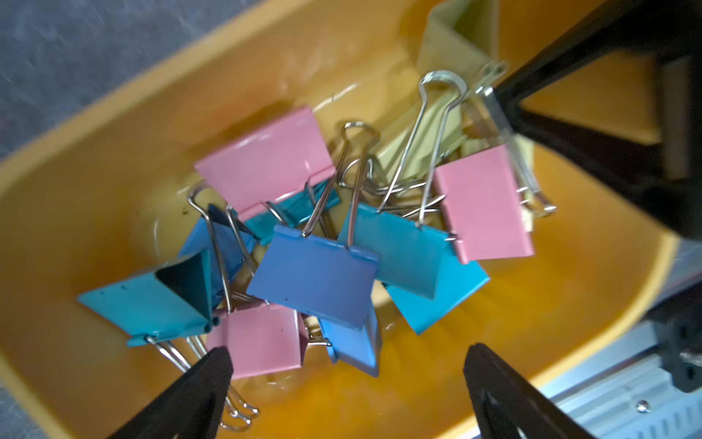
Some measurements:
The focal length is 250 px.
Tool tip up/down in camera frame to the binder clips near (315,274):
Up.
